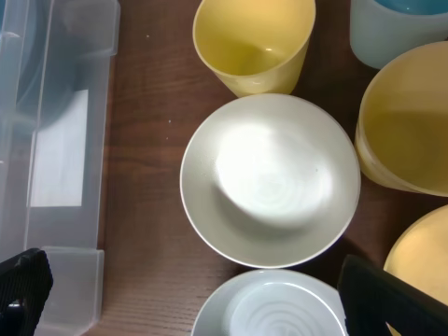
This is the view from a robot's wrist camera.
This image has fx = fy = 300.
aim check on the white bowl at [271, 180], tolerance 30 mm No
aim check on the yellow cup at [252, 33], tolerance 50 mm No
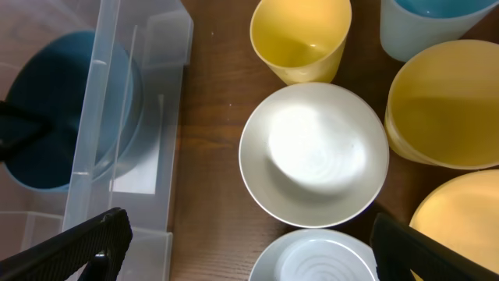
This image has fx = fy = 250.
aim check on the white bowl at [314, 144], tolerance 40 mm No
